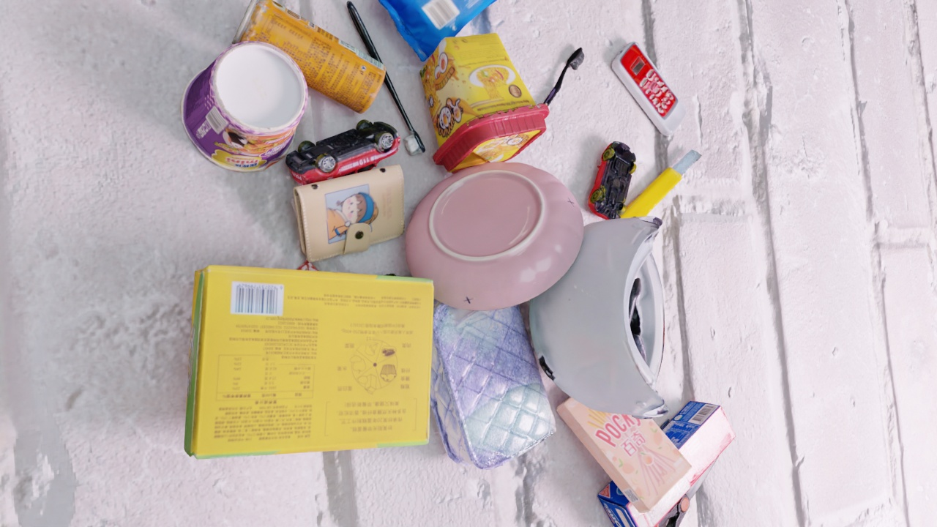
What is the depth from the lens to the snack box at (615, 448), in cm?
81.7
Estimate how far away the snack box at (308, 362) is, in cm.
60.6
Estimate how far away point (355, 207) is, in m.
0.679
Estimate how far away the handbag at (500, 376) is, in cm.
74.1
